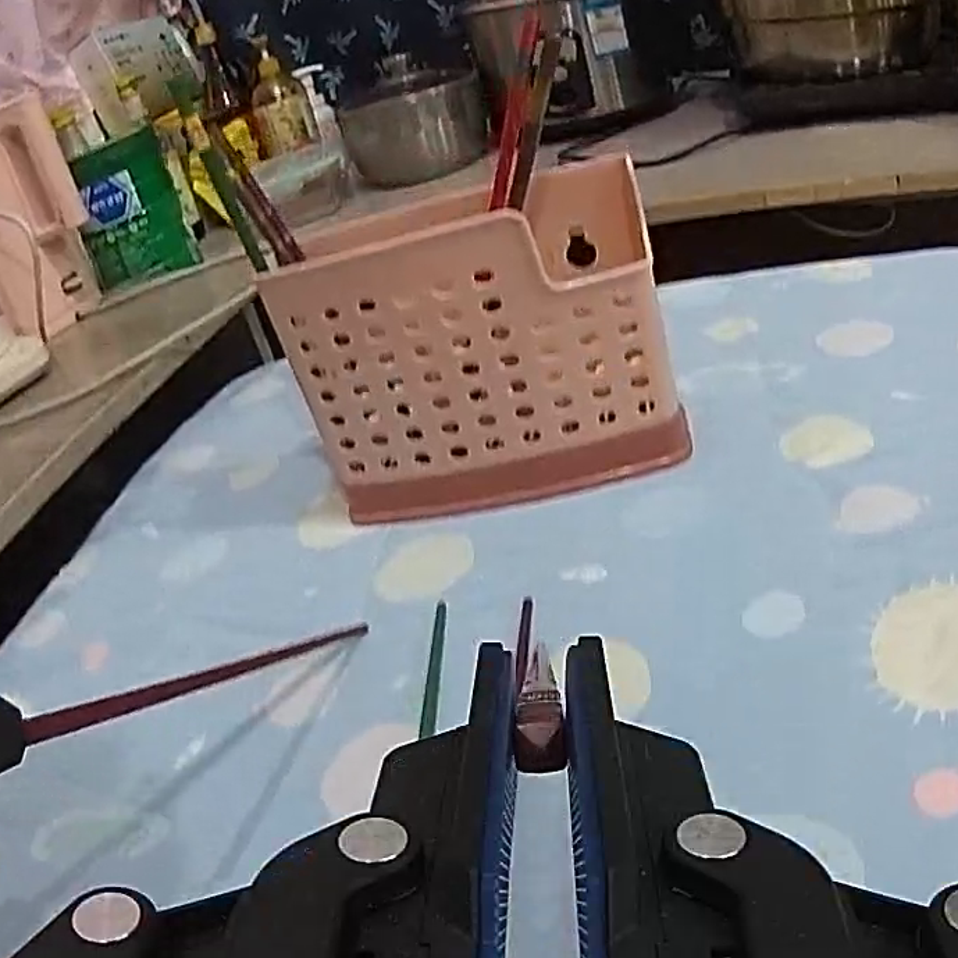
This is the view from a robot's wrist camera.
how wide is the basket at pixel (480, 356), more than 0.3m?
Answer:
no
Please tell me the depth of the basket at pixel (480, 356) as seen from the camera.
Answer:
around 15.7in
